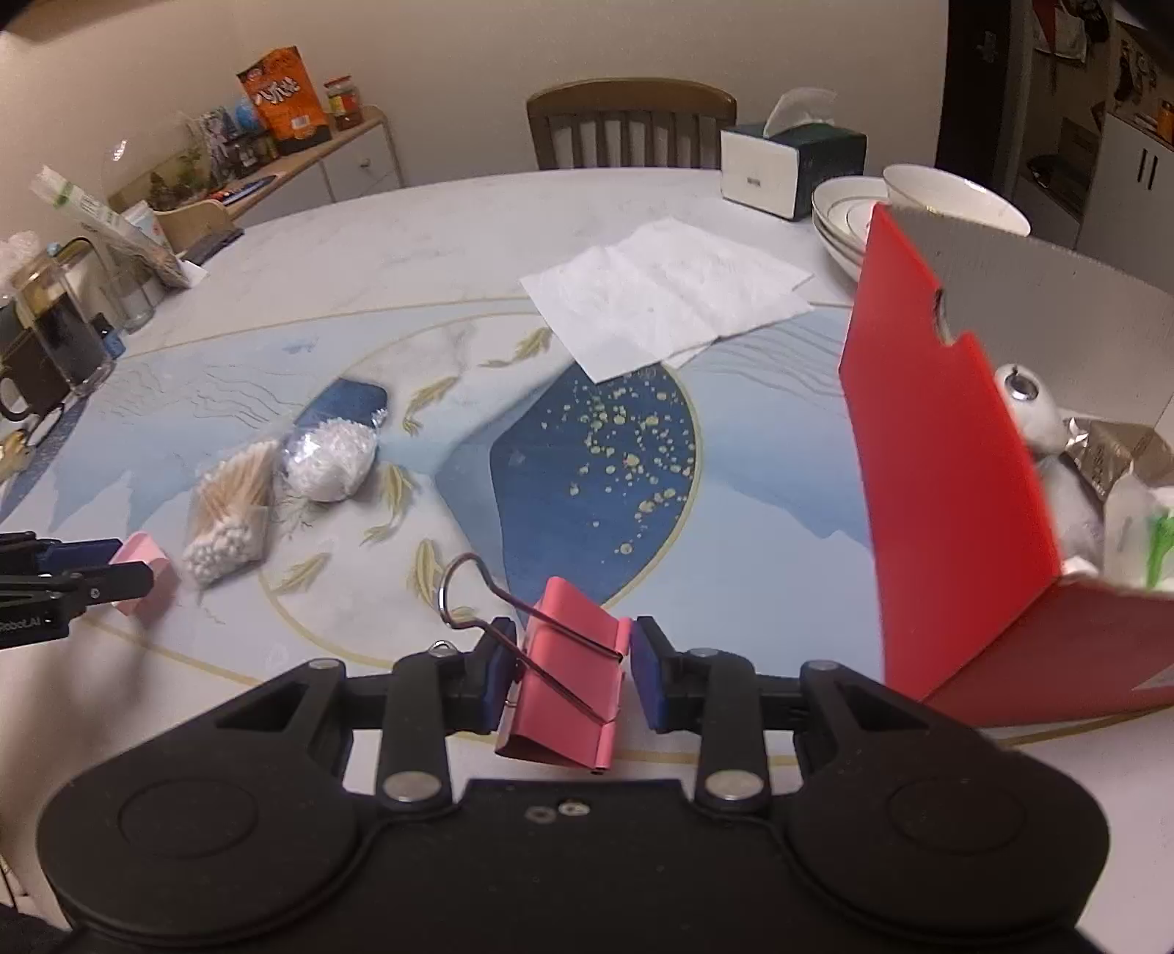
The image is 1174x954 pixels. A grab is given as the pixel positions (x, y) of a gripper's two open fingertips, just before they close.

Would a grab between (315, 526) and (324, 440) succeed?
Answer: Yes

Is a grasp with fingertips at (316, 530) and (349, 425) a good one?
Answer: Yes

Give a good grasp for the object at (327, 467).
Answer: [[282, 506], [395, 429]]

